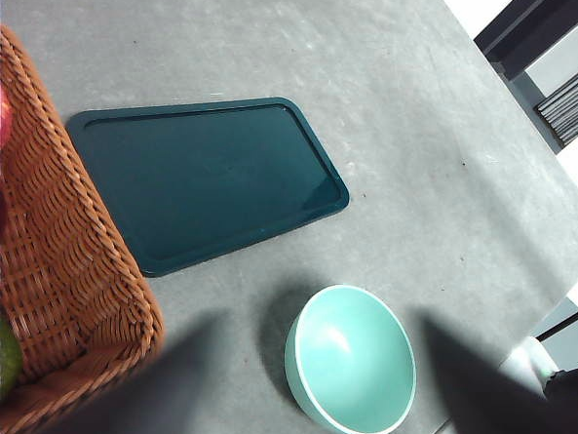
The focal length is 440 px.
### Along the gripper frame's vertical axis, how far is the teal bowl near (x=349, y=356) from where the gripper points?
19.8 cm down

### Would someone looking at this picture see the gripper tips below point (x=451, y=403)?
no

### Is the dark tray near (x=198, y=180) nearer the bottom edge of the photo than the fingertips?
no

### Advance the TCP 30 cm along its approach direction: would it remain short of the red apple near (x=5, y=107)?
no

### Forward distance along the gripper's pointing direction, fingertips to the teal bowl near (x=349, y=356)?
23.5 cm

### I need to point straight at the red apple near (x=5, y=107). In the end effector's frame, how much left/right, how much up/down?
20.8 cm to the left, 3.4 cm up

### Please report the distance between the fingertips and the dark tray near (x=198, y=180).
32.5 cm

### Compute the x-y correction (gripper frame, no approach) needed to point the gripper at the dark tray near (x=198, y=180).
11.6 cm to the left, 4.7 cm down

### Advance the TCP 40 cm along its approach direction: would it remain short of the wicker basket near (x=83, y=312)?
no

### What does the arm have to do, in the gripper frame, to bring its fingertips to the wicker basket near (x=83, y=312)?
16.1 cm to the left, 9.8 cm down, 15.4 cm forward

